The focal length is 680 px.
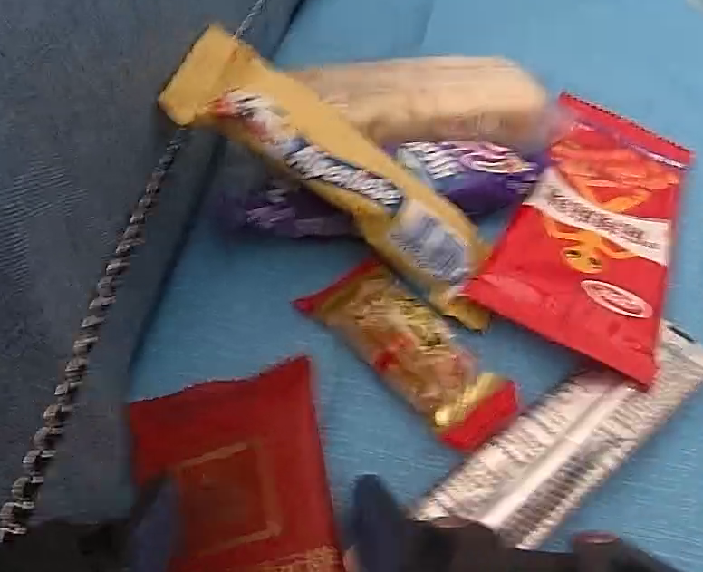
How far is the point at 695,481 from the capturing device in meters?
0.18

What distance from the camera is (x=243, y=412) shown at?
164 mm

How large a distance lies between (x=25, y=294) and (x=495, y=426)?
124 mm

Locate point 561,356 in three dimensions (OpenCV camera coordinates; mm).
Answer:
(67, 21, 205)

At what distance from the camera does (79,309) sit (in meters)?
0.14

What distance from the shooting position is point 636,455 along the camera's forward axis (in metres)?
0.19

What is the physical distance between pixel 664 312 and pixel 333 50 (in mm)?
185

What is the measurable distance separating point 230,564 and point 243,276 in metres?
0.10

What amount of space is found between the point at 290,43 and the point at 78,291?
0.664 ft

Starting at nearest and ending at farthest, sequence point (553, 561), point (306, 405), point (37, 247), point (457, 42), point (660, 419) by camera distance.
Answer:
point (553, 561) → point (37, 247) → point (306, 405) → point (660, 419) → point (457, 42)

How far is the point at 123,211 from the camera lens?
6.41 inches

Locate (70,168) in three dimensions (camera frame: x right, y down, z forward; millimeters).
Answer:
(-58, -25, 129)

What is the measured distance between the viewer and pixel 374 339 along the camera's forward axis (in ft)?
0.63

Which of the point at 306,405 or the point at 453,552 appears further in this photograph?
the point at 306,405

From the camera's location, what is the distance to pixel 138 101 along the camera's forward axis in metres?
0.16

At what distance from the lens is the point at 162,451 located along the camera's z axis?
166 mm

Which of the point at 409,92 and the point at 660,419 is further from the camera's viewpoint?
the point at 409,92

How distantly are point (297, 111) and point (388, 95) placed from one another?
0.201 feet

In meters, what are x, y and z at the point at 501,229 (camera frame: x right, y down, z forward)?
(0.053, -0.020, 0.234)

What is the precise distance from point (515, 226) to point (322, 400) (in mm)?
89

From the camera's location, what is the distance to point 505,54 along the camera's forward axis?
31.0cm

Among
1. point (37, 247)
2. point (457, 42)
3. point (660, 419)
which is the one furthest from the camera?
point (457, 42)

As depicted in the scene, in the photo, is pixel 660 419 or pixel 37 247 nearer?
pixel 37 247
